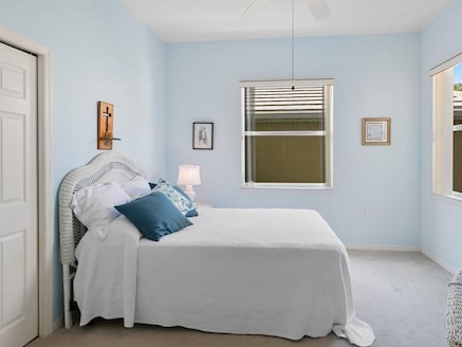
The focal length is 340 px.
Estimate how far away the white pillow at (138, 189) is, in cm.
305.4
